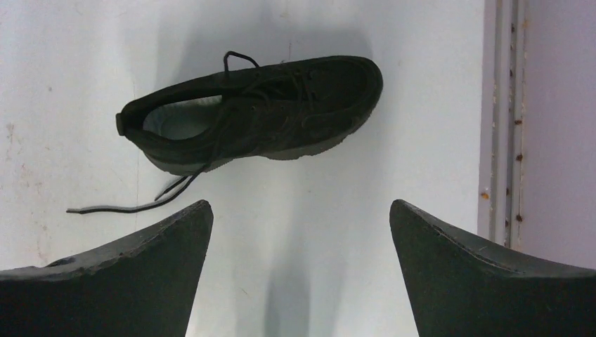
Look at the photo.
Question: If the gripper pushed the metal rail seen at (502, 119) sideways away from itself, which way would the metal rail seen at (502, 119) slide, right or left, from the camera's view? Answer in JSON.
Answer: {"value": "right"}

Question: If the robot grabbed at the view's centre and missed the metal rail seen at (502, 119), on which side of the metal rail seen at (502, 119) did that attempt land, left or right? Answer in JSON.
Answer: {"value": "left"}

